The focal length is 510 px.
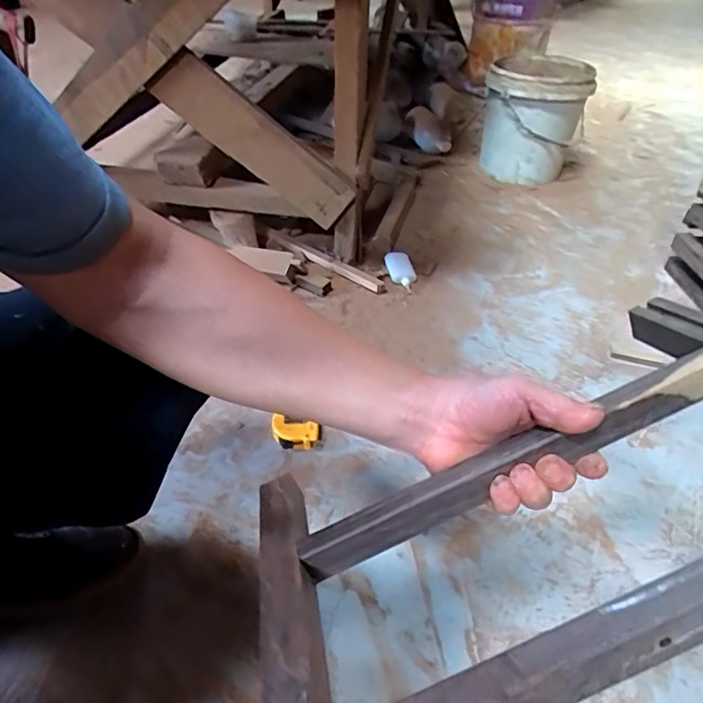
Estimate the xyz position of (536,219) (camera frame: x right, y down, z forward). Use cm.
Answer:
(45.0, -32.1, 122.8)

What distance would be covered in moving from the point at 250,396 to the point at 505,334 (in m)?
0.660

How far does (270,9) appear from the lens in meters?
1.990

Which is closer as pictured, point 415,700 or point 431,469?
point 415,700

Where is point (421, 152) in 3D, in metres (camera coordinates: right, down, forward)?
(0.202, -0.573, 1.454)

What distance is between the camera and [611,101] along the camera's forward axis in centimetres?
217.4

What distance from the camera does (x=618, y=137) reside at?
5.487ft

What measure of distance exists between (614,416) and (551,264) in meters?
0.803

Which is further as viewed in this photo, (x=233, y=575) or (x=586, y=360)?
(x=586, y=360)

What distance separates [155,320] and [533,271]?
2.970 ft

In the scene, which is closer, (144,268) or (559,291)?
(144,268)

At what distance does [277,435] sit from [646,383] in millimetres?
473

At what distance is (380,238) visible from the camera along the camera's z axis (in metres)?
1.091

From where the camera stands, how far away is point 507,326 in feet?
3.023

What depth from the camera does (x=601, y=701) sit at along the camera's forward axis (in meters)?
0.485

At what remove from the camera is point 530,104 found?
48.85 inches

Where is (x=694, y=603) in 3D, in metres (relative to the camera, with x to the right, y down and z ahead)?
(0.154, 0.113, 0.227)

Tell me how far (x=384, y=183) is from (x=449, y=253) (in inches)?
14.23

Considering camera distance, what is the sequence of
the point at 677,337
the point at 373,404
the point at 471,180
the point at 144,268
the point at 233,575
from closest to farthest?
the point at 144,268 < the point at 373,404 < the point at 677,337 < the point at 233,575 < the point at 471,180

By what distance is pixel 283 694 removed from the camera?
267 millimetres

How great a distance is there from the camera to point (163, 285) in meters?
0.322

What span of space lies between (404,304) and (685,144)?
1.461 meters

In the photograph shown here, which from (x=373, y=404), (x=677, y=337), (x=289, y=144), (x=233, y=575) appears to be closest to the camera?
(x=373, y=404)
